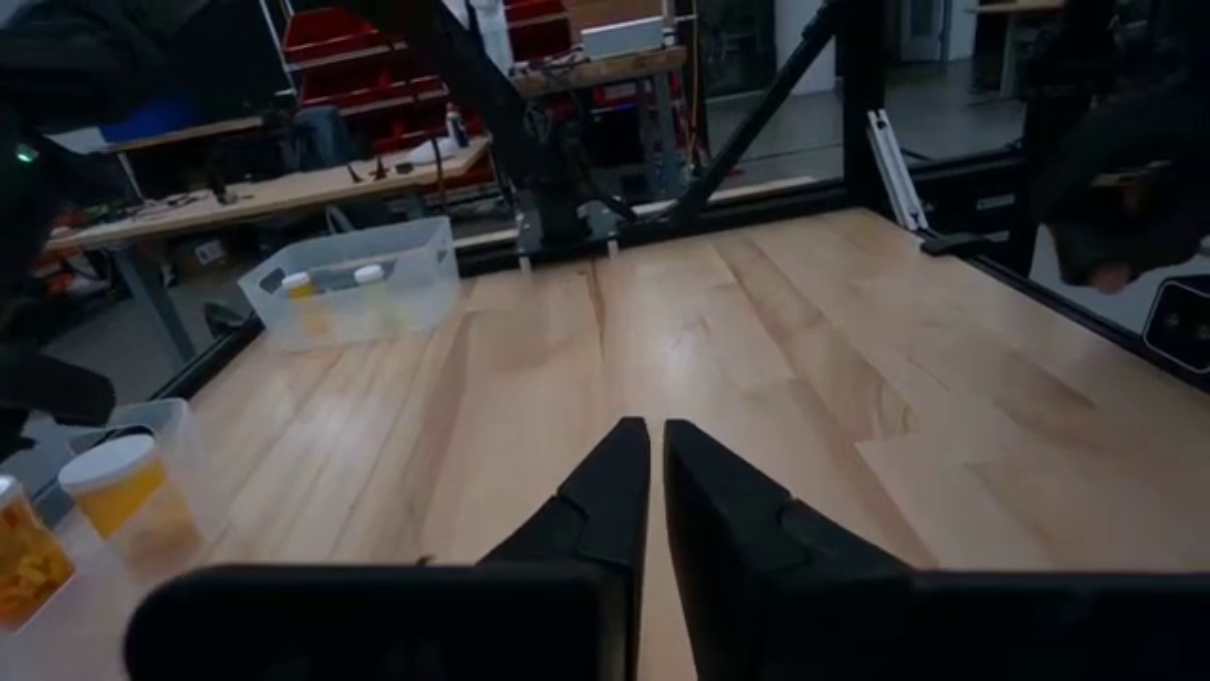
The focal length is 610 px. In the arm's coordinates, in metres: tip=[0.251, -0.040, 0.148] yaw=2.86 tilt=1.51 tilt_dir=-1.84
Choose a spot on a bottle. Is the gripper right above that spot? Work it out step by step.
Bottle: at (34, 564)
Going straight down, the gripper lands: below the image
Offset right in the image ~ -0.357 m
Offset up in the image ~ 0.168 m
Image right, in the arm's axes = (cos(yaw), sin(yaw)) = (cos(2.86), sin(2.86)) = (-0.961, 0.278)
Image up, in the arm's axes = (-sin(yaw), cos(yaw)) = (-0.278, -0.961)
Move = offset right * image right + offset up * image up = -0.357 * (-0.961, 0.278) + 0.168 * (-0.278, -0.961) = (0.296, -0.261) m
Target = tip + move = (0.251, -0.040) + (0.296, -0.261) = (0.547, -0.301) m
Distance to move = sqrt(0.296**2 + (-0.261)**2) = 0.395 m
Lined up (within 0.02 m)? 0.395 >= 0.02, so no
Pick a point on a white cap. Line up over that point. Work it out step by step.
White cap: at (110, 462)
Going straight down, the gripper lands: below the image
Offset right in the image ~ -0.294 m
Offset up in the image ~ 0.177 m
Image right, in the arm's axes = (cos(yaw), sin(yaw)) = (cos(2.86), sin(2.86)) = (-0.961, 0.278)
Image up, in the arm's axes = (-sin(yaw), cos(yaw)) = (-0.278, -0.961)
Move = offset right * image right + offset up * image up = -0.294 * (-0.961, 0.278) + 0.177 * (-0.278, -0.961) = (0.233, -0.252) m
Target = tip + move = (0.251, -0.040) + (0.233, -0.252) = (0.484, -0.292) m
Distance to move = sqrt(0.233**2 + (-0.252)**2) = 0.343 m
Already lined up (within 0.02 m)? 0.343 >= 0.02, so no
